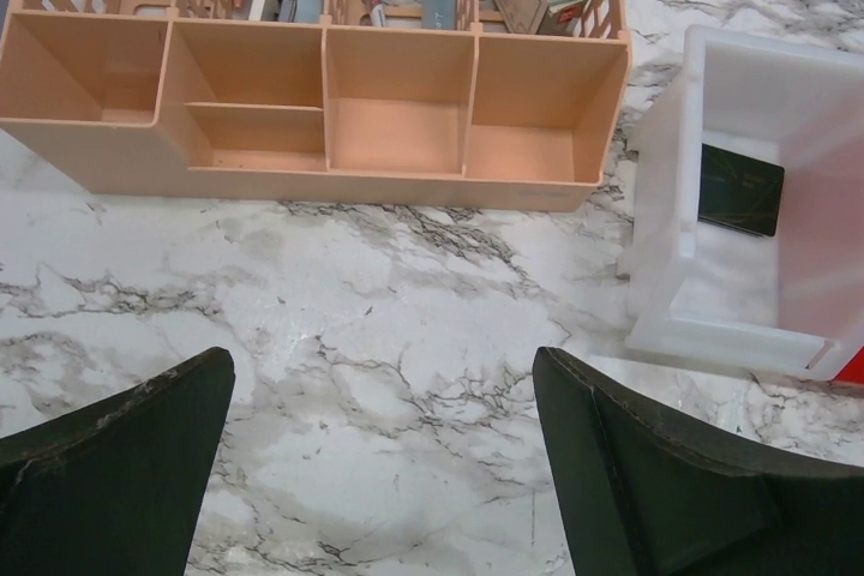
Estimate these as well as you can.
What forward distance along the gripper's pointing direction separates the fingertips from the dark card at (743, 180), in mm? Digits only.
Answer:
201
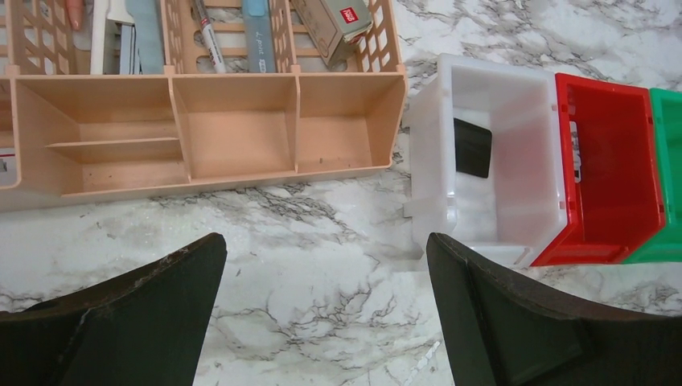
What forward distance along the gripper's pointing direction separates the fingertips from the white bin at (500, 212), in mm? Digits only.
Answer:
141
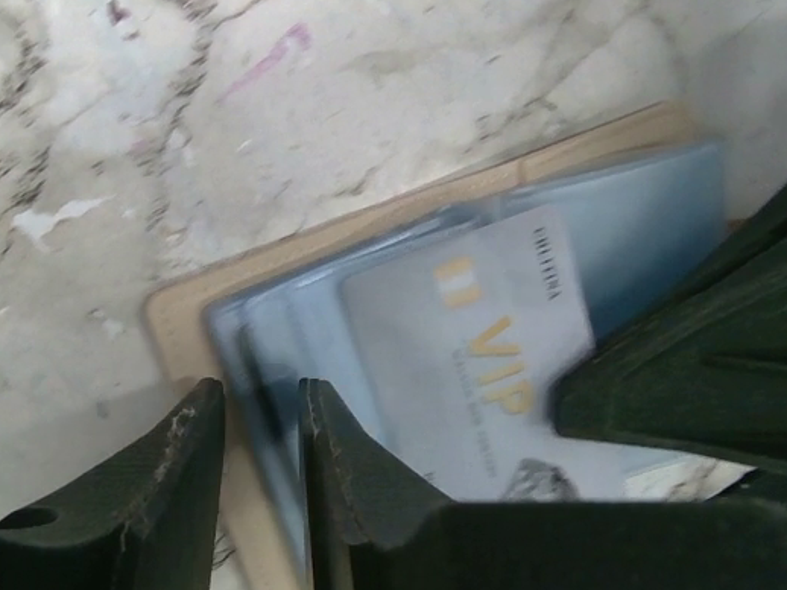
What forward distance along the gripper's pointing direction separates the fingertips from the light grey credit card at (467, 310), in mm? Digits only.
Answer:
19
